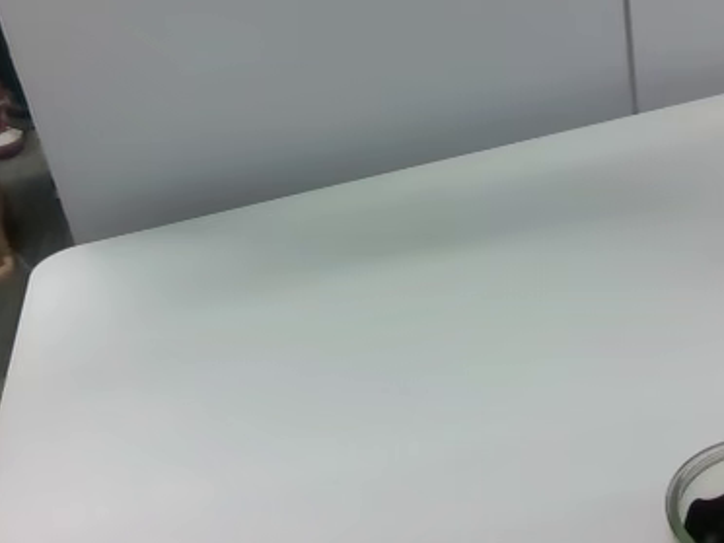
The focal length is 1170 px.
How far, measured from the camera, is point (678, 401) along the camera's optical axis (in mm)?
506

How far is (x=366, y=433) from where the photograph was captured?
52.6cm

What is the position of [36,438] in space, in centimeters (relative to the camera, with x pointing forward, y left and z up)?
(56.9, 15.7, -8.1)

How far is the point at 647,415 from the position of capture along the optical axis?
0.502m

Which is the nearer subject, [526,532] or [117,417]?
[526,532]

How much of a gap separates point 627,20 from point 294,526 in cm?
42.7

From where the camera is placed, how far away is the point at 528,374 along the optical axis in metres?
0.541

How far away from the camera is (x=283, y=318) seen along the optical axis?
624mm

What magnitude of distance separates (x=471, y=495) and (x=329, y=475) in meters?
0.063

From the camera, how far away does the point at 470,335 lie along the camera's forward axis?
577 mm

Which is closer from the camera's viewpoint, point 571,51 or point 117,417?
point 117,417

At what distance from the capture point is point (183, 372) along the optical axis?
0.596 m

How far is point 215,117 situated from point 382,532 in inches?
14.58

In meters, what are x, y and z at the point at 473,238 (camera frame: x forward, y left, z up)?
(0.662, -0.063, 0.019)

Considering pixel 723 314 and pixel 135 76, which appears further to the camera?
pixel 135 76

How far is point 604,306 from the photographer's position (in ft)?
1.901

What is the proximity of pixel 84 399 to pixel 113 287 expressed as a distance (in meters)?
0.113

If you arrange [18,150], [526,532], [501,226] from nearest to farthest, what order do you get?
[526,532]
[501,226]
[18,150]

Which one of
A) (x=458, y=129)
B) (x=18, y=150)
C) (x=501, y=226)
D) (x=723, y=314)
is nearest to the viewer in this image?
(x=723, y=314)

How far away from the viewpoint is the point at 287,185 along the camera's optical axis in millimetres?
789

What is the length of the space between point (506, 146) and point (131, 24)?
0.820 ft

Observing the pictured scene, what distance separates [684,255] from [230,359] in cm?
23.6

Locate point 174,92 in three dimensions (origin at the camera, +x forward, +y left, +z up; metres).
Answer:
(0.750, 0.120, 0.115)
